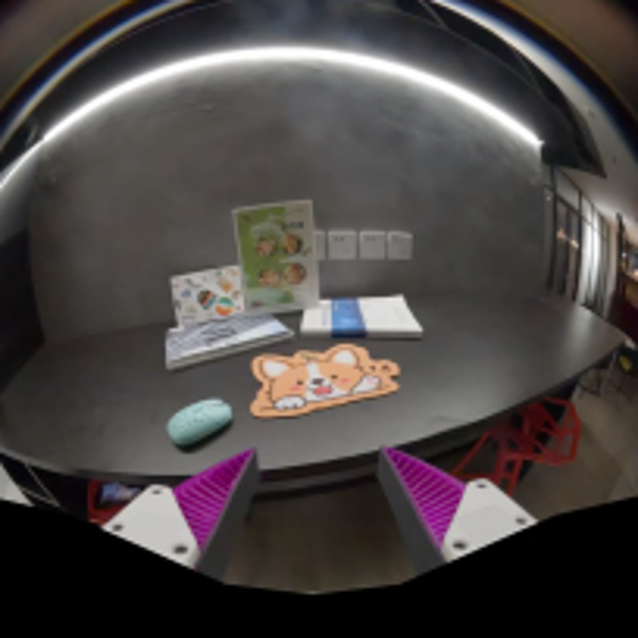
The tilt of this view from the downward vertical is 69°.
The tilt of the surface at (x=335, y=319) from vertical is 88°.
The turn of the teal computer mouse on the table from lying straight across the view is 45°.
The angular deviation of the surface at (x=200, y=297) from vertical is 17°.
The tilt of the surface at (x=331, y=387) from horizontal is 0°.
